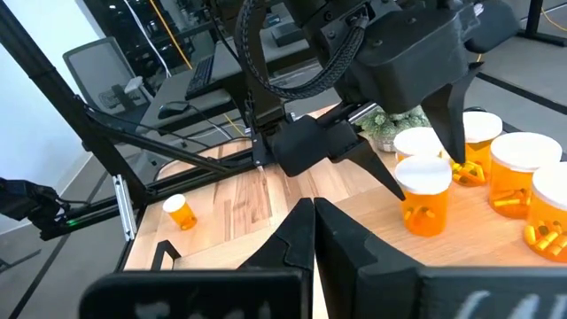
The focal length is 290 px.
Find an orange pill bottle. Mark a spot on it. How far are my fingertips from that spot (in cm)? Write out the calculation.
Where the fingertips would meet: pixel (317, 208), depth ≈ 10.9 cm
Orange pill bottle: pixel (524, 151), depth ≈ 23.3 cm
Forward = object depth − fingertip depth = 23.3 − 10.9 = 12.4 cm
Right of the fingertips ≈ 18.3 cm
Down from the fingertips ≈ -2.5 cm
Total distance = √(forward² + right² + down²) = √(12.4² + 18.3² + (-2.5)²) = 22.2 cm
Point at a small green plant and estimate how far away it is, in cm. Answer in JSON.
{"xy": [381, 124], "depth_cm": 54.7}
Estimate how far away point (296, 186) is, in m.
0.610
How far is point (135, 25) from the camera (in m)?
3.231
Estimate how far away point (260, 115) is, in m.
0.613
